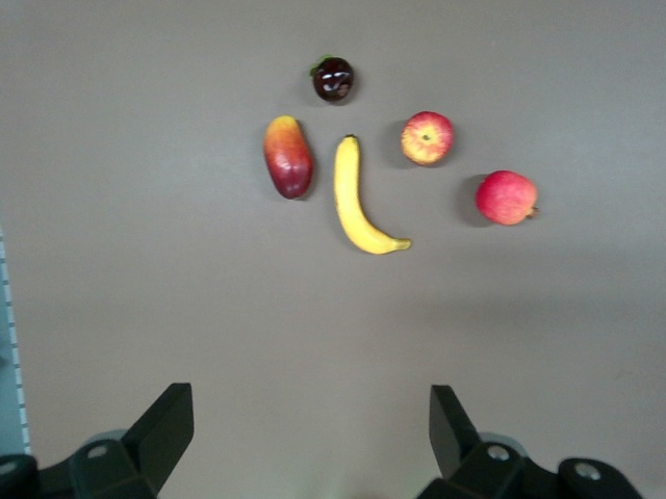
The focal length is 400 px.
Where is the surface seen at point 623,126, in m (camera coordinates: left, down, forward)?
(-0.414, -0.184, 0.575)

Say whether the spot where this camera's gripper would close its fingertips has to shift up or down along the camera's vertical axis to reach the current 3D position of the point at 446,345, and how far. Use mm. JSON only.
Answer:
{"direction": "down", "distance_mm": 86}

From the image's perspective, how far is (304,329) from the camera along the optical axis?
0.675 metres

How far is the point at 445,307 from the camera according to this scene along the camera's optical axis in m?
0.643

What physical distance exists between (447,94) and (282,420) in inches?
23.64

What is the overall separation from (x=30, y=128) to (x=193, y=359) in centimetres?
48.1

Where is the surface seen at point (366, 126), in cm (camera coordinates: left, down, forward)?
(-4.7, -19.6, 61.8)

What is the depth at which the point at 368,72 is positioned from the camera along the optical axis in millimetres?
606

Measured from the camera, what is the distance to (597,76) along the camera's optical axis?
57.0cm

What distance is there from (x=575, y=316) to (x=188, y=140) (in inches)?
26.48

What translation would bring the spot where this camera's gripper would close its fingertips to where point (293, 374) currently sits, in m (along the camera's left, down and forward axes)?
(0.062, 0.145, 0.525)

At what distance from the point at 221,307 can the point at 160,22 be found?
18.36 inches

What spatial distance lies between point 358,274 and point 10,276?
0.628 meters

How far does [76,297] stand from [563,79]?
34.19 inches

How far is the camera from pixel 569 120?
58.2cm

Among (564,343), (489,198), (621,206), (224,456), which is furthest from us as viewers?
(224,456)

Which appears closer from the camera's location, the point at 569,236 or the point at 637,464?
the point at 569,236

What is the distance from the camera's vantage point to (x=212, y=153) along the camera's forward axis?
2.132ft

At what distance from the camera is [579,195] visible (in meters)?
0.595

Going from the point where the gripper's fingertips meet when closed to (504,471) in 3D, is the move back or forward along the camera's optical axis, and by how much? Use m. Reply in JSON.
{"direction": "back", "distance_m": 0.067}

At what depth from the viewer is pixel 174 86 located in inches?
25.24

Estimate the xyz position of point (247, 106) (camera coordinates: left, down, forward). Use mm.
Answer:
(140, -232, 633)

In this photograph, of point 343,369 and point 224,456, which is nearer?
point 343,369

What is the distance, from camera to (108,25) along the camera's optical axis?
2.097ft

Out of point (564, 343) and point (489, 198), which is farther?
point (564, 343)

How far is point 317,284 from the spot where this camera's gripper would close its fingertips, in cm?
49.8

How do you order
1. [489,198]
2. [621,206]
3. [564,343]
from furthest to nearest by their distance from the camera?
[564,343] > [621,206] > [489,198]
